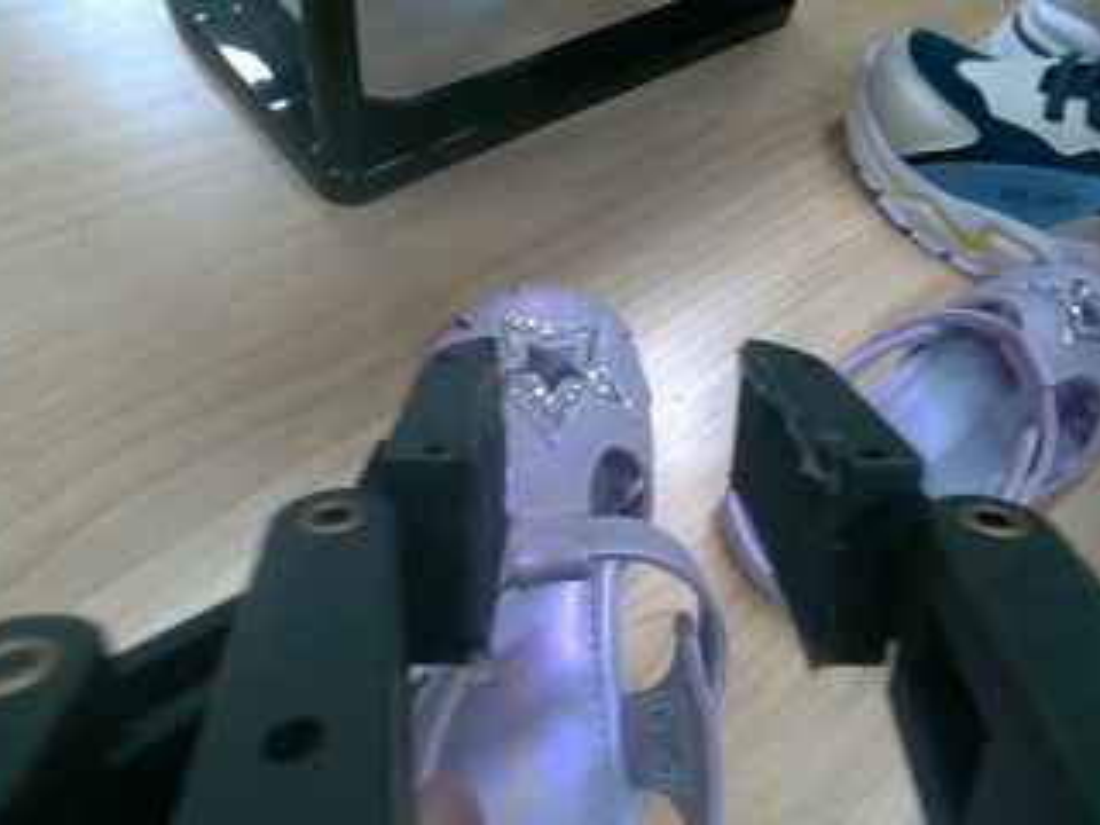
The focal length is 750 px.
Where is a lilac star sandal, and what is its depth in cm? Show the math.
Position in the image: (1012, 390)
Edges: (956, 302), (1079, 477)
Apparent size = √((1079 - 956)² + (477 - 302)²) = 214 px
Actual size ≈ 6.5 cm
Distance = focal length × actual size / apparent size = 750 × 6.5 / 214 = 22.8 cm
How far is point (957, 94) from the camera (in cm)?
29.0
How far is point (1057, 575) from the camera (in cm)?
6.5
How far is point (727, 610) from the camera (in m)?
0.215
